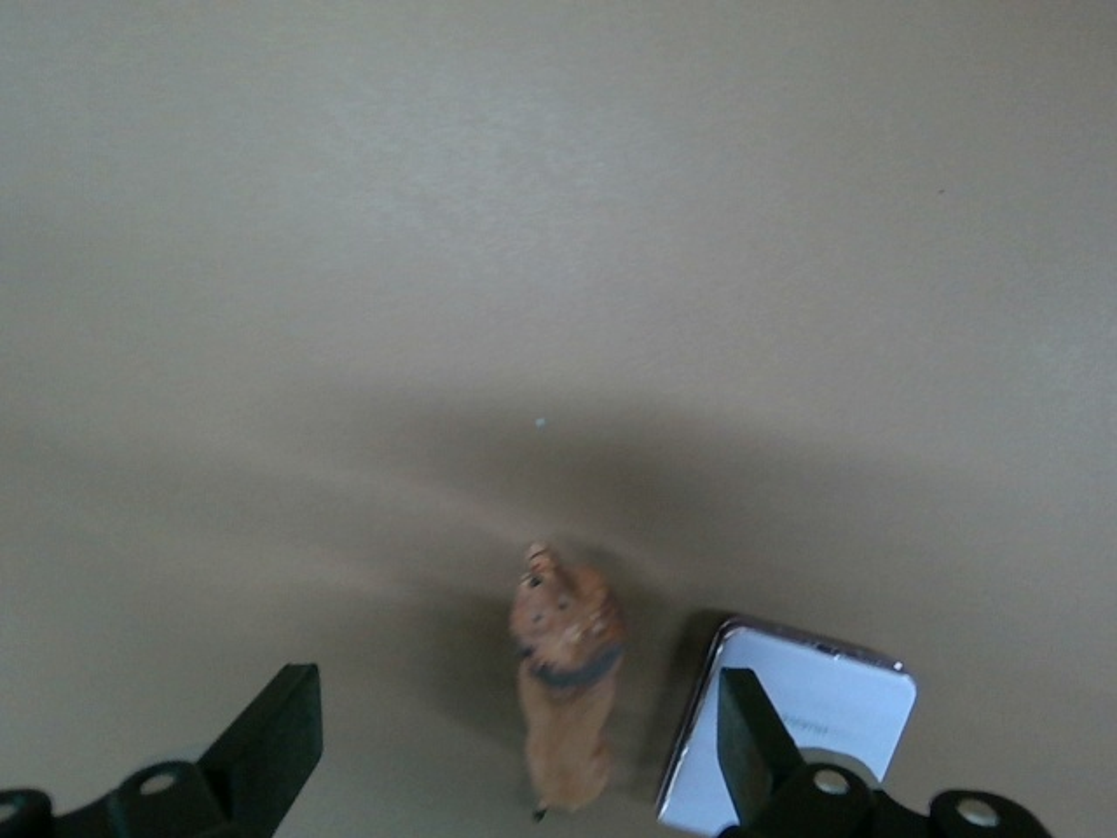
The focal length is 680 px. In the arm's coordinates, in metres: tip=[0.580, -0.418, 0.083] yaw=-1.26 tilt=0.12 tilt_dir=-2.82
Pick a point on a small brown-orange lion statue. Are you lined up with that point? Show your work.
Small brown-orange lion statue: pixel (566, 680)
Spot straight below the gripper: (525, 643)
Gap right in the picture ≈ 0.011 m
Gap up in the picture ≈ -0.009 m
Picture right, in the arm's axes = (cos(yaw), sin(yaw)) = (cos(-1.26), sin(-1.26)) = (0.306, -0.952)
Picture up, in the arm's axes = (-sin(yaw), cos(yaw)) = (0.952, 0.306)
Move = gap right × picture right + gap up × picture up = 0.011 × (0.306, -0.952) + (-0.009) × (0.952, 0.306) = (-0.005, -0.013) m
New position = tip + move = (0.580, -0.418) + (-0.005, -0.013) = (0.575, -0.431) m
Length of the move = √((-0.005)² + (-0.013)²) = 0.014 m
Lined up (within 0.02 m)? 0.014 < 0.02, so yes
